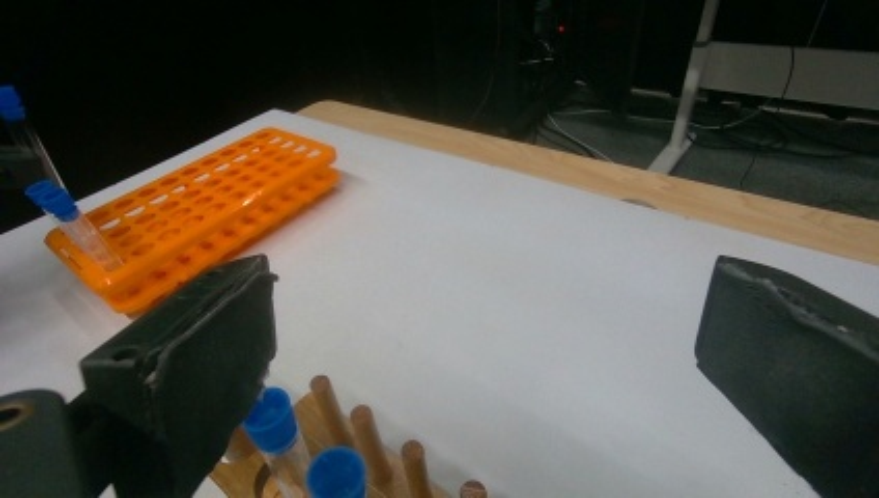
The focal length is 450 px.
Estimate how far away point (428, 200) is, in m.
0.46
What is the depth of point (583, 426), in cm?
26.0
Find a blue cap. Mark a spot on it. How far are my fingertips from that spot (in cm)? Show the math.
Where the fingertips would meet: at (474, 274), depth ≈ 11.2 cm
Blue cap: at (336, 472), depth ≈ 12.8 cm
Ahead = object depth − fingertip depth = 12.8 − 11.2 = 1.6 cm
Right of the fingertips ≈ -3.8 cm
Down from the fingertips ≈ 5.7 cm
Straight-line distance = √(ahead² + right² + down²) = √(1.6² + (-3.8)² + 5.7²) = 7.0 cm
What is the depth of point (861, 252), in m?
0.37
